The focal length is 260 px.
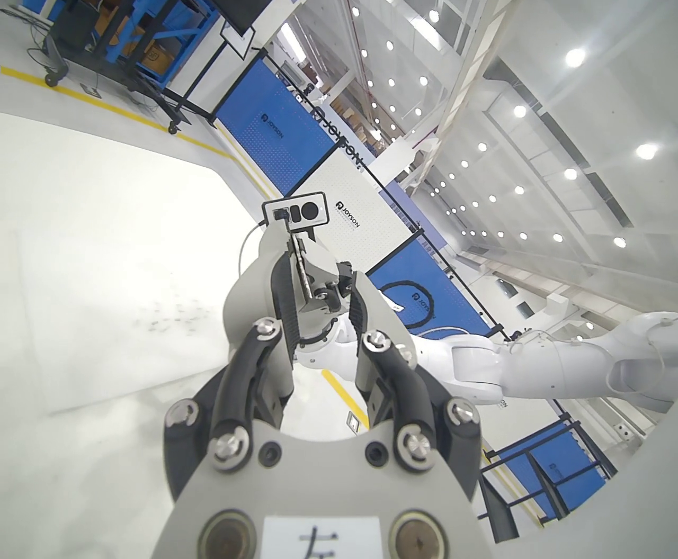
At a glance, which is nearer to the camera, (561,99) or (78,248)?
(78,248)

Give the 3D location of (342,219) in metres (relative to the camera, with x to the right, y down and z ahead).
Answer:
(0.171, -0.767, 3.236)

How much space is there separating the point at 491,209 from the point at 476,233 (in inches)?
27.52

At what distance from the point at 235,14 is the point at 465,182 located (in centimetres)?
568.3

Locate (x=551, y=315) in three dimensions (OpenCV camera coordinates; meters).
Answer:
(4.428, 0.712, 4.852)

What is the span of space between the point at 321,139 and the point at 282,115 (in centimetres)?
58.9

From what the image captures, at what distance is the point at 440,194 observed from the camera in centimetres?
637.2

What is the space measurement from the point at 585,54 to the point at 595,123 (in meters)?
0.87

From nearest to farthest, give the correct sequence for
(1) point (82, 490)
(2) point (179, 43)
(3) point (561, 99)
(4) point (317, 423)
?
(1) point (82, 490) → (4) point (317, 423) → (2) point (179, 43) → (3) point (561, 99)

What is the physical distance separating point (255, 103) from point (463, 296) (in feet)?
11.63

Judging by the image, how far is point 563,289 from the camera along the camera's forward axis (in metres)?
4.97

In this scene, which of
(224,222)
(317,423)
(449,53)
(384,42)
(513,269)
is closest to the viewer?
(317,423)

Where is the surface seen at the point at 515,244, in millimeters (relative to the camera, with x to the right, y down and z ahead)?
(4592, -884, 6105)

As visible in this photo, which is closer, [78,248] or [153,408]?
[153,408]

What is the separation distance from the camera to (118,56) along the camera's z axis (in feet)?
6.54

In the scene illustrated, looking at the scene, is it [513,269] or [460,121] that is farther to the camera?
[513,269]

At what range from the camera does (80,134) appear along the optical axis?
1.248 feet

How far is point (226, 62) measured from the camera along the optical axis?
278.9cm

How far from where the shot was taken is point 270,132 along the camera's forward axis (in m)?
3.15

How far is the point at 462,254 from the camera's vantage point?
21.039 ft

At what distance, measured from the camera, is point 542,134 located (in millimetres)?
3792

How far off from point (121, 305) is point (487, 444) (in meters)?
4.67

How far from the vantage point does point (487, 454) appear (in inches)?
134.26
